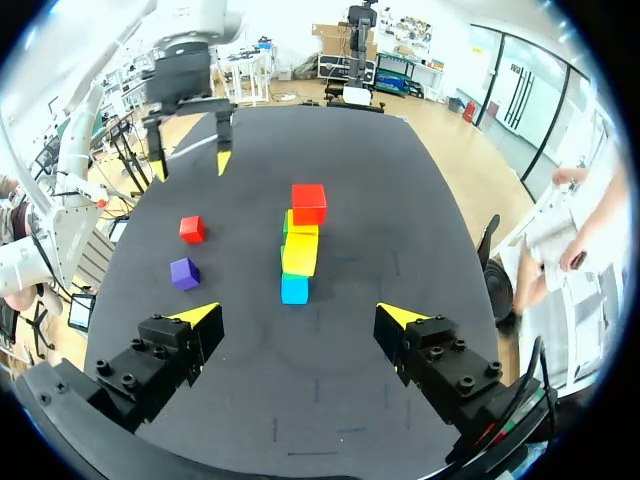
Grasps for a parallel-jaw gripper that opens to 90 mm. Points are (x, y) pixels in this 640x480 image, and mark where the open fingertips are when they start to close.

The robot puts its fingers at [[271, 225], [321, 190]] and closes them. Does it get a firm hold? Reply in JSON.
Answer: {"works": true}

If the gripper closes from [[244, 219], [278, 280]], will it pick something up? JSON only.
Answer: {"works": false, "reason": "misses"}

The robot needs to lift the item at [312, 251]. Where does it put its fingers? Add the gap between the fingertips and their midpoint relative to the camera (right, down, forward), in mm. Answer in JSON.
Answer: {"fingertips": [[276, 232], [334, 234]], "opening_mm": 58, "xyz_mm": [-1, 1, 207]}

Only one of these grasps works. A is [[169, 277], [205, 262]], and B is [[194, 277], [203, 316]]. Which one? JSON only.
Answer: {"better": "A", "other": "finger_hits_object"}

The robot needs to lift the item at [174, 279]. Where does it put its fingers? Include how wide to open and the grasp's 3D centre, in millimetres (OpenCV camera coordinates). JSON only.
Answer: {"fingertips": [[167, 284], [210, 268]], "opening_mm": 72, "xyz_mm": [-164, 61, 256]}

